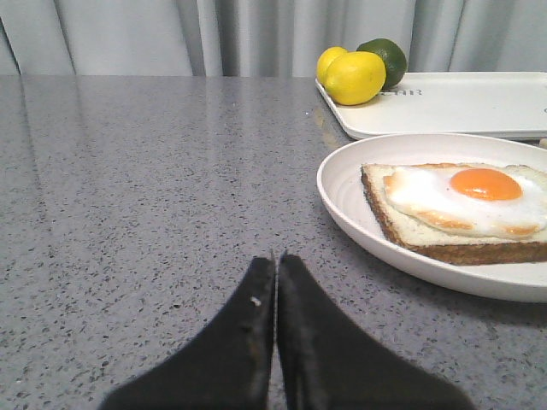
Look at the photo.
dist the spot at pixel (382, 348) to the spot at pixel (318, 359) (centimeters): 1.2
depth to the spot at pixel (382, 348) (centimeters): 7.1
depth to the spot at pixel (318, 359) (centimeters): 6.7
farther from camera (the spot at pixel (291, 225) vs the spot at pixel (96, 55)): spot at pixel (96, 55)
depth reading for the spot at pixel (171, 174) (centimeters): 34.6
